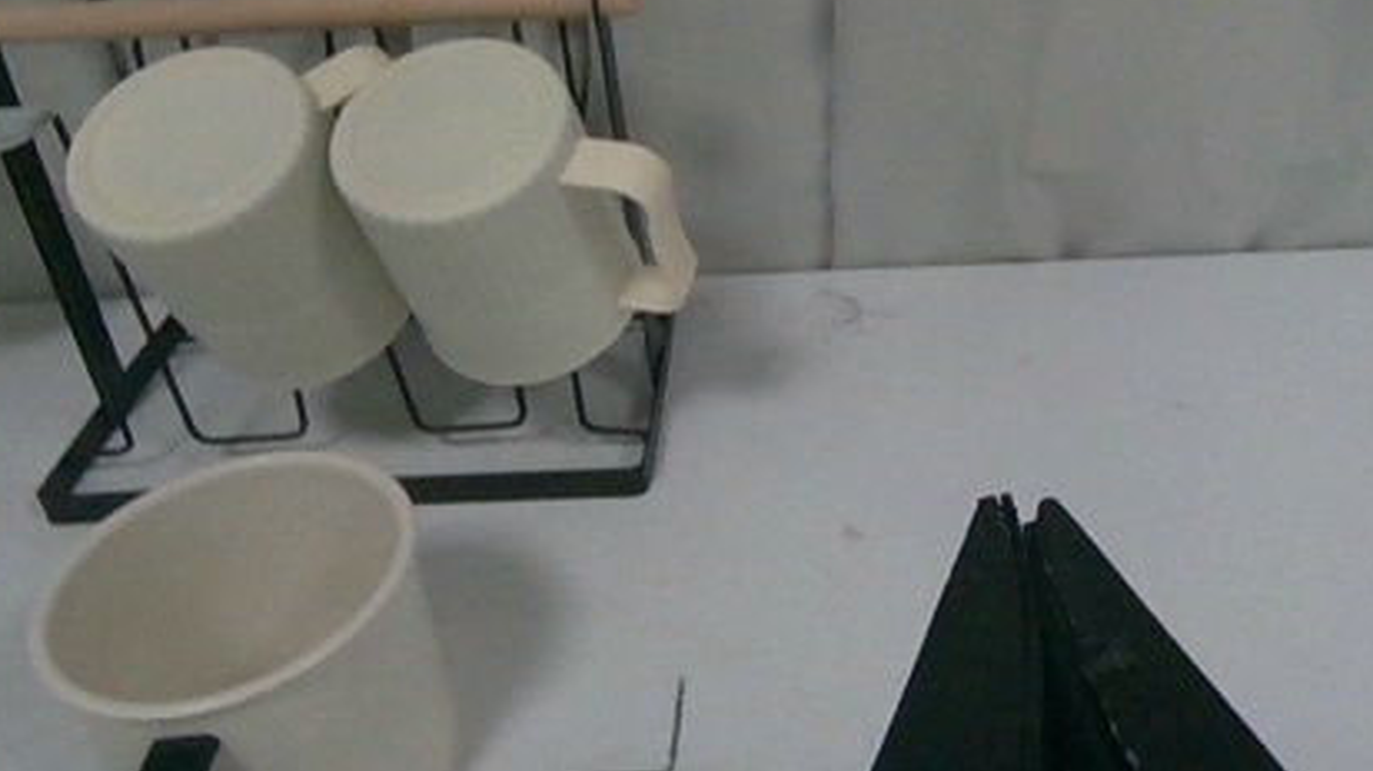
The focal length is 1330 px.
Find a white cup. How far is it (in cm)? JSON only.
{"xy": [197, 164], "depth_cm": 39.6}
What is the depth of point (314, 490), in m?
0.382
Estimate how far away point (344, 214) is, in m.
0.420
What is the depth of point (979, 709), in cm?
7.4
